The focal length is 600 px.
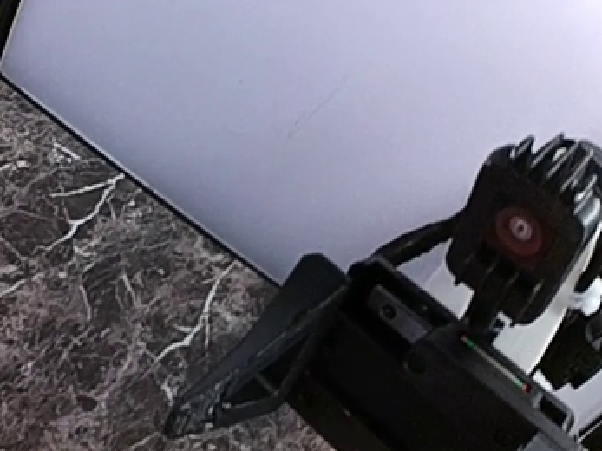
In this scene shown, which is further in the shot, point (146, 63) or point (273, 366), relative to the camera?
point (146, 63)

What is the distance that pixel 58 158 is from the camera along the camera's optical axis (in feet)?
2.159

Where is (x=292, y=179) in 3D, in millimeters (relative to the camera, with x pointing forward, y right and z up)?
(719, -10, 55)

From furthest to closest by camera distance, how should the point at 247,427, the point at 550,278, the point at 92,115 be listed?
the point at 92,115
the point at 247,427
the point at 550,278

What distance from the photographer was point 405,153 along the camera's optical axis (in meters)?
0.664

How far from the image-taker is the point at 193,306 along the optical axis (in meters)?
0.596

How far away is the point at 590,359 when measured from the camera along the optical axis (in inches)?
11.48

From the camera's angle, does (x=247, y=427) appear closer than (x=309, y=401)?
No

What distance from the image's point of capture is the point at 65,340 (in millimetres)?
475

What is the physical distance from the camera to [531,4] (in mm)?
559

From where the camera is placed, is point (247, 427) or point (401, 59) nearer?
point (247, 427)

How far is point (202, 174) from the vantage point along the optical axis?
75.5cm

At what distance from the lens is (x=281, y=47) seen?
0.662 m

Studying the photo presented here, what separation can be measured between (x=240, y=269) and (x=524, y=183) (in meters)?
0.549

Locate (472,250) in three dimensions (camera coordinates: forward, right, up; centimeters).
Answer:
(17.9, 5.3, -0.8)

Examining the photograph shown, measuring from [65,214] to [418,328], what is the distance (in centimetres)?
48.3

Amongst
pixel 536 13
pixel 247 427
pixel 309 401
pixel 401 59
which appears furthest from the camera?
pixel 401 59

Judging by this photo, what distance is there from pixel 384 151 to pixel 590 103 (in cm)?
23.9

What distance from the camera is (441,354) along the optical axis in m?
0.192

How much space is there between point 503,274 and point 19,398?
1.252 feet

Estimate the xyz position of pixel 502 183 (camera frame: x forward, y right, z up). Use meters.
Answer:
(0.161, 0.057, 0.012)

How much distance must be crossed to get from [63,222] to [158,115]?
0.735ft

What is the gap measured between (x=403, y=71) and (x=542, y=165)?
50.3cm
